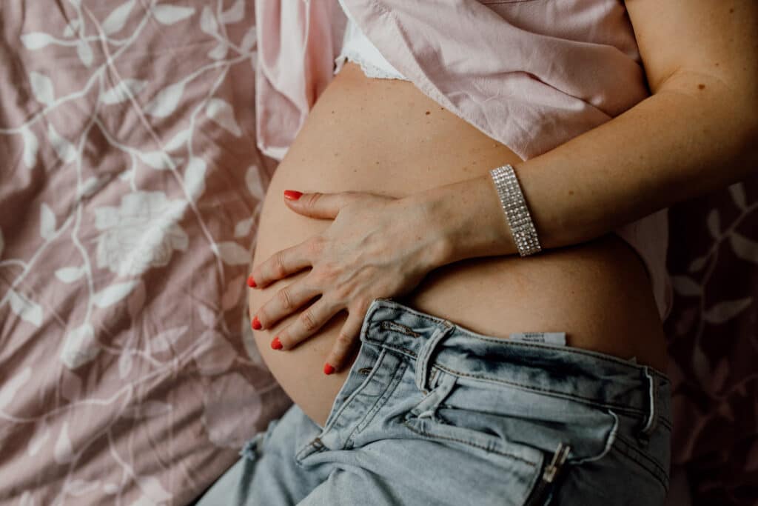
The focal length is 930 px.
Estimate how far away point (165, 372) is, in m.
0.817
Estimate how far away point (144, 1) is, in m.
0.827
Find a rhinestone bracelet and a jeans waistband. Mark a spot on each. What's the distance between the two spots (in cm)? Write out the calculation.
Rhinestone bracelet: pixel (515, 210), depth ~ 64.1 cm
Jeans waistband: pixel (517, 361), depth ~ 62.9 cm
Offset in the image plane ~ 10.3 cm
Depth offset = 64.1 - 62.9 = 1.2 cm
Straight-line distance = sqrt(offset in the image plane**2 + depth offset**2) = sqrt(10.3**2 + 1.2**2) = 10.4 cm
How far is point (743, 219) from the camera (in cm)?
86.5
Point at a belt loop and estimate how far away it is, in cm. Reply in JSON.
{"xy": [651, 406], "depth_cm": 62.5}
